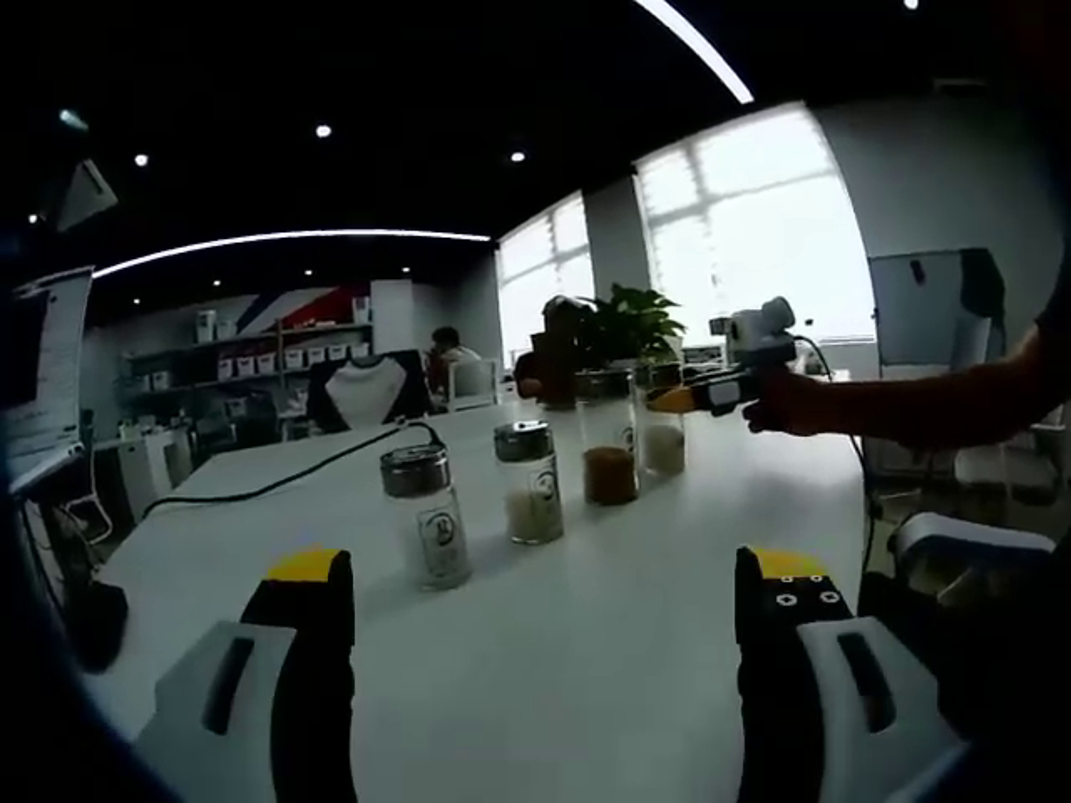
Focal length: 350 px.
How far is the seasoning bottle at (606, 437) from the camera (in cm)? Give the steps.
True span: about 4.5 cm
Opposite edges: (582, 438), (632, 436)
Span in pixels = sqrt((632 - 582)^2 + (438 - 436)^2) = 50 px
Distance = focal length * true span / span in pixels = 350 * 4.5 / 50 = 31.5 cm
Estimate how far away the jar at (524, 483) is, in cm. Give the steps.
True span: about 3.8 cm
Opposite edges: (505, 486), (557, 478)
Span in pixels = sqrt((557 - 505)^2 + (486 - 478)^2) = 53 px
Distance = focal length * true span / span in pixels = 350 * 3.8 / 53 = 25.1 cm
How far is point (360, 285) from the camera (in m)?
4.58
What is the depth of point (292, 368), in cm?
380.1
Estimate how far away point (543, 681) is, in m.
0.12
